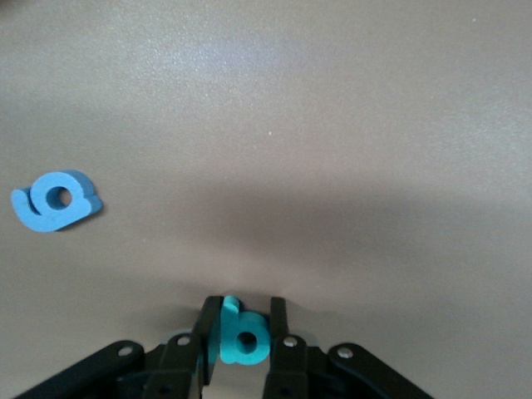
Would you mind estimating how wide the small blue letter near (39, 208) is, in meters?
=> 0.023 m
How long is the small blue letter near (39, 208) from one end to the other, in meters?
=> 0.034 m
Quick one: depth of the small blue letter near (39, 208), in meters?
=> 0.139 m
